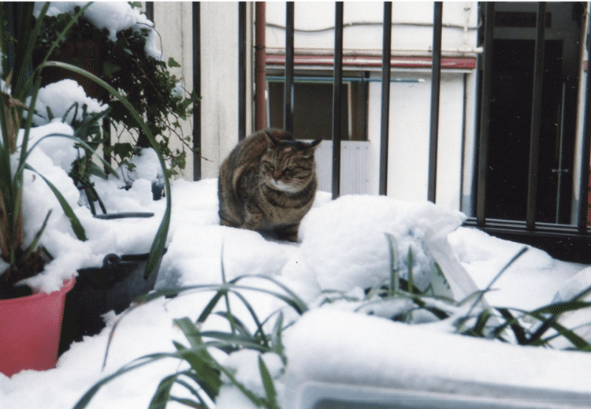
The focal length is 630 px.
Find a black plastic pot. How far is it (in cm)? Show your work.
Pixel: (105, 290)
Opposite edges: (60, 351), (153, 214)
Span in pixels = sqrt((153 - 60)^2 + (351 - 214)^2) = 166 px
Physical span: about 42.3 cm
Depth = focal length * physical span / span in pixels = 630 * 42.3 / 166 = 160.5 cm
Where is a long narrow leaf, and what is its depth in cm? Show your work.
Pixel: (154, 143)
Opposite edges: (75, 66), (161, 255)
Span in pixels = sqrt((161 - 75)^2 + (255 - 66)^2) = 208 px
Physical span: about 40.4 cm
Depth = focal length * physical span / span in pixels = 630 * 40.4 / 208 = 122.4 cm
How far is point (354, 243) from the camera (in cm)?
121.0
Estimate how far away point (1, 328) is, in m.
1.321
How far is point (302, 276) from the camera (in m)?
1.274
